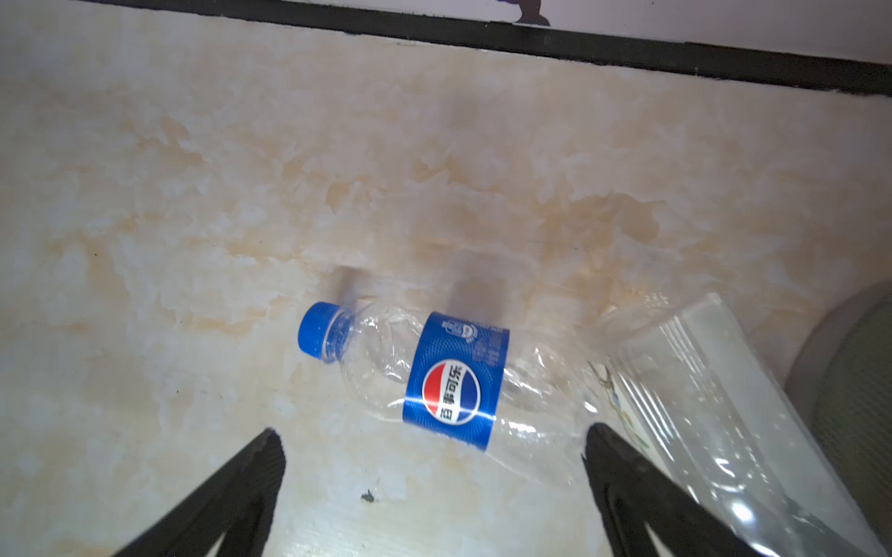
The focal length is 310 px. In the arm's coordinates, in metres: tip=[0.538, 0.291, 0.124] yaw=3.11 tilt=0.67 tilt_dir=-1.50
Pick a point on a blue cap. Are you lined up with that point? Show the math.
Blue cap: pixel (320, 314)
Where the gripper would land if lowered straight down: (438, 405)
Gap right in the image ≈ -0.066 m
Gap up in the image ≈ 0.040 m
Image right, in the arm's axes = (cos(yaw), sin(yaw)) = (cos(3.11), sin(3.11)) = (-1.000, 0.032)
Image up, in the arm's axes = (-sin(yaw), cos(yaw)) = (-0.032, -1.000)
Move = gap right * image right + gap up * image up = -0.066 * (-1.000, 0.032) + 0.040 * (-0.032, -1.000) = (0.065, -0.042) m
New position = tip + move = (0.538, 0.291) + (0.065, -0.042) = (0.603, 0.249) m
Distance to move = sqrt(0.065^2 + (-0.042)^2) = 0.077 m
Lined up (within 0.02 m)? 0.077 >= 0.02, so no
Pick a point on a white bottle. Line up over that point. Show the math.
White bottle: pixel (531, 412)
Where the gripper would land if lowered straight down: (438, 405)
Gap right in the image ≈ 0.054 m
Gap up in the image ≈ -0.015 m
Image right, in the arm's axes = (cos(yaw), sin(yaw)) = (cos(3.11), sin(3.11)) = (-1.000, 0.032)
Image up, in the arm's axes = (-sin(yaw), cos(yaw)) = (-0.032, -1.000)
Move = gap right * image right + gap up * image up = 0.054 * (-1.000, 0.032) + (-0.015) * (-0.032, -1.000) = (-0.054, 0.017) m
New position = tip + move = (0.538, 0.291) + (-0.054, 0.017) = (0.484, 0.308) m
Distance to move = sqrt((-0.054)^2 + 0.017^2) = 0.057 m
Lined up already (within 0.02 m)? 0.057 >= 0.02, so no
